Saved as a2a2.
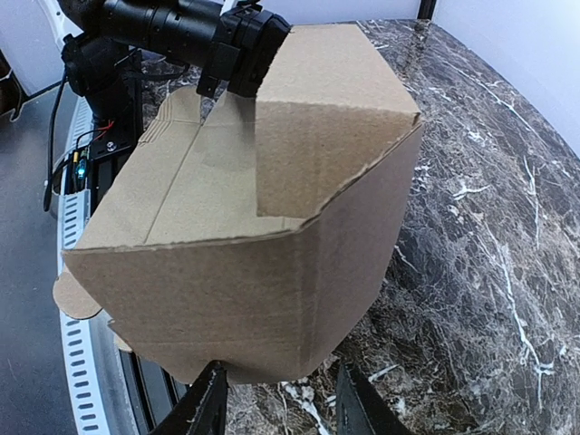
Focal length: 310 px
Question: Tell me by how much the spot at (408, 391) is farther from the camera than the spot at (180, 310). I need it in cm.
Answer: 14.7 cm

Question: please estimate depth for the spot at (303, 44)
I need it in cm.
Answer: 14.0 cm

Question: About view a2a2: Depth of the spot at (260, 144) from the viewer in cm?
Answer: 9.0 cm

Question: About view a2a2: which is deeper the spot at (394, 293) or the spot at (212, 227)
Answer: the spot at (394, 293)

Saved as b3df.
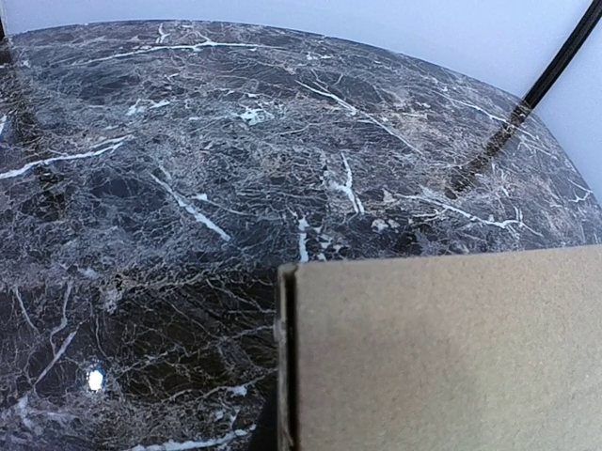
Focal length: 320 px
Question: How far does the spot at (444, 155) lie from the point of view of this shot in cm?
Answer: 35.2 cm

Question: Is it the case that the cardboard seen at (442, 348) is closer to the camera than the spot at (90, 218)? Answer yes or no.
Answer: yes

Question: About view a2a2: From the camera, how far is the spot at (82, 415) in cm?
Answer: 21.1 cm

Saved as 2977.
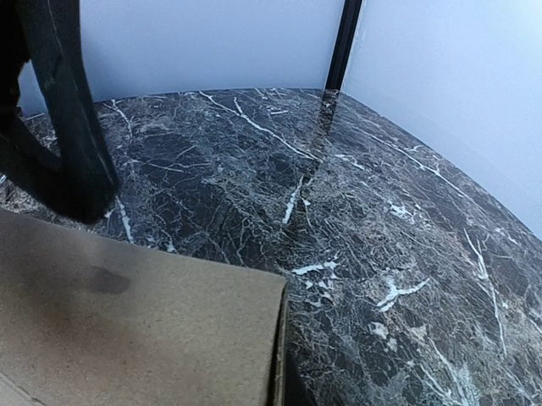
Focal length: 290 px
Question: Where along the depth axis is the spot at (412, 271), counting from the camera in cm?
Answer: 23.3 cm

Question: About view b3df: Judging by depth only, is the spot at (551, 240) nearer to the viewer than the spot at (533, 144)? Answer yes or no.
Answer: yes

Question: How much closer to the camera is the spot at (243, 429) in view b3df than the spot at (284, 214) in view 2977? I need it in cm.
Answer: 11.3 cm

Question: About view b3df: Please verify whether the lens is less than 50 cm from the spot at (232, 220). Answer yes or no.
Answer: yes

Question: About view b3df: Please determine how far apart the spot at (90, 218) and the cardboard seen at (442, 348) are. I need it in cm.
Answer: 23.2 cm

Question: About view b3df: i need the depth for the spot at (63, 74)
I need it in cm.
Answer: 28.0 cm

